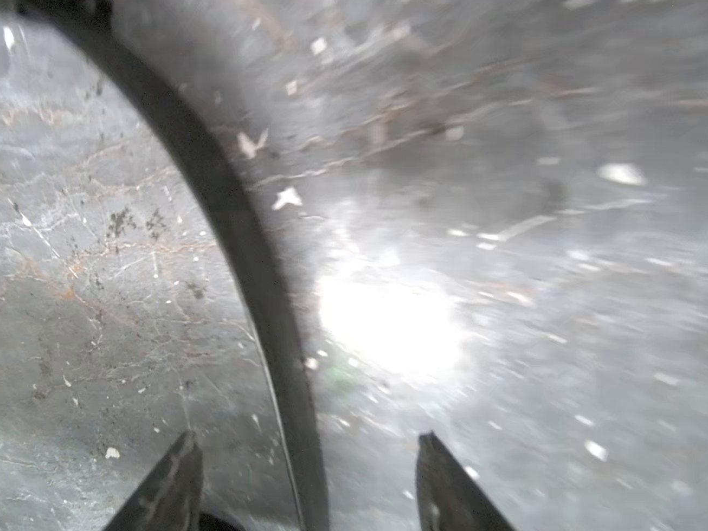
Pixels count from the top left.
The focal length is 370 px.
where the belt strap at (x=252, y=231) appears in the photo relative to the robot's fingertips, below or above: above
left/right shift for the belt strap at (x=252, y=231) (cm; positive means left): 2.8
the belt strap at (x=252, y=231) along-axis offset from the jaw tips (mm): 73
